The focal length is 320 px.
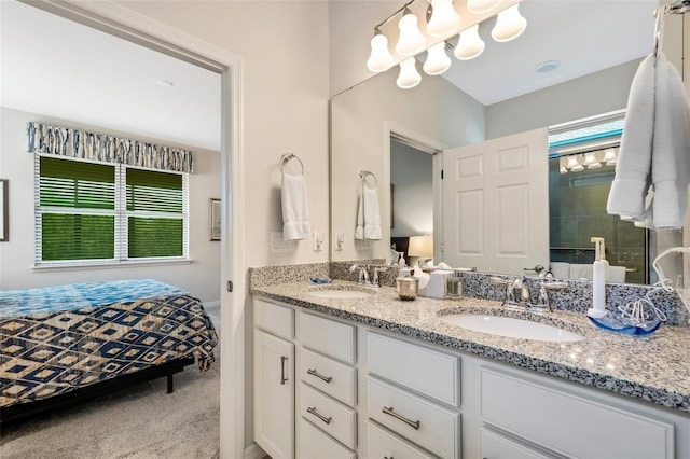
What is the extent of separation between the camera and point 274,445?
1.51 meters

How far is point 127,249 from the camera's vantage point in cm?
427

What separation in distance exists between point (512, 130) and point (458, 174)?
11.4 inches

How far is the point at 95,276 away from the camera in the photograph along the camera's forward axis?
396 cm

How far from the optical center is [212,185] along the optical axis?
5.05 meters

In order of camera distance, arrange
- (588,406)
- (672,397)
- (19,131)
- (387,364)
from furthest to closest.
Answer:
(19,131), (387,364), (588,406), (672,397)

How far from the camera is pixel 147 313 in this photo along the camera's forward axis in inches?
89.6

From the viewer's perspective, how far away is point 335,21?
206cm

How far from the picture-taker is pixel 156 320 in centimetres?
230

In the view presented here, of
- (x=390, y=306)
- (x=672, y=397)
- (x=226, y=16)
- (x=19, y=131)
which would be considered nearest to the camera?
(x=672, y=397)

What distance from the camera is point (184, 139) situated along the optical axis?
4.47 m

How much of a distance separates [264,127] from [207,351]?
5.97ft

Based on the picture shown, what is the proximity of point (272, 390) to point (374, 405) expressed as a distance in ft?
2.21

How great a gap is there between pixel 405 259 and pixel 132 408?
6.86 ft

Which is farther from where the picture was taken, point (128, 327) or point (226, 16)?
point (128, 327)

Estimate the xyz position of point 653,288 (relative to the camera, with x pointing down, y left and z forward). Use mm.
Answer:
(182, -958, 989)

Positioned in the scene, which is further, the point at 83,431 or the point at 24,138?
the point at 24,138

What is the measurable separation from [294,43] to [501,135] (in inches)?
52.3

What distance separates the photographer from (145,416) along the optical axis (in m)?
2.05

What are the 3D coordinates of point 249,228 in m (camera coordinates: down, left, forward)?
(0.00, 0.50, 1.69)

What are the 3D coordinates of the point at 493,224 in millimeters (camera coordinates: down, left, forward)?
(-21, -653, 1404)

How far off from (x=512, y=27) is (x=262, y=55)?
1.24m
